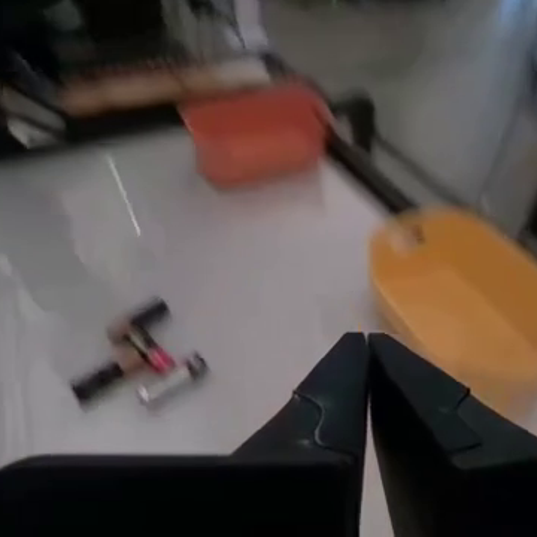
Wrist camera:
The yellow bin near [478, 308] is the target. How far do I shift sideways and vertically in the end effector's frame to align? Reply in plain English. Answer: It's 120 millimeters to the right and 111 millimeters down in the gripper's frame.
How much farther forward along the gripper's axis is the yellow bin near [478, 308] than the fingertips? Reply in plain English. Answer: 263 millimeters ahead.
